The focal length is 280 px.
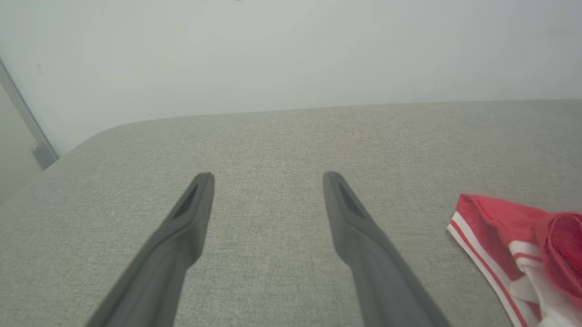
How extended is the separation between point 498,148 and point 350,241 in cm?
31.3

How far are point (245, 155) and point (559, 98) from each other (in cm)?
74.2

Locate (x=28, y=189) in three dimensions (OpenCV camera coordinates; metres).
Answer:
(-0.345, 0.035, 0.334)

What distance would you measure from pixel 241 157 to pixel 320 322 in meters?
0.207

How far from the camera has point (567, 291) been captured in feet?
0.442

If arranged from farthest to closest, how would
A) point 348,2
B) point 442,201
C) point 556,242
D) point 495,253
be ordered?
point 348,2
point 442,201
point 495,253
point 556,242

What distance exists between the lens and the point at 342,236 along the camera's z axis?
0.272 ft

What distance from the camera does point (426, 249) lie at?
21.1cm

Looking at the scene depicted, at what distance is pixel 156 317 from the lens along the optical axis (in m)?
0.062

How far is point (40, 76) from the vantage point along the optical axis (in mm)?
650

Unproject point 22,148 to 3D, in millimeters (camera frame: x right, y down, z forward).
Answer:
(-739, -40, 699)

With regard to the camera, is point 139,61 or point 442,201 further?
point 139,61

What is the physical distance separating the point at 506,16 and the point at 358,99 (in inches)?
12.86

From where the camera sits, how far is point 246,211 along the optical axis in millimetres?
256

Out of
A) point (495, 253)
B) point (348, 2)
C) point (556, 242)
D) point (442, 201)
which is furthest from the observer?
point (348, 2)

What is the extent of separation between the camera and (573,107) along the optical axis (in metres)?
0.391

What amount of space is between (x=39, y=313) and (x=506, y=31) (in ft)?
2.695

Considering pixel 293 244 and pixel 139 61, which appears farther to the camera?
pixel 139 61

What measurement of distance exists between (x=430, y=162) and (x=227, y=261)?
22.6cm

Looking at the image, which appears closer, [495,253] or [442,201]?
[495,253]

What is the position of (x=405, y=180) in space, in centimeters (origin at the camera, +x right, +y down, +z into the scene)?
(11.2, 1.7, 27.3)

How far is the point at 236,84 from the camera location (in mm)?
638

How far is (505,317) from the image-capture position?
17.1cm
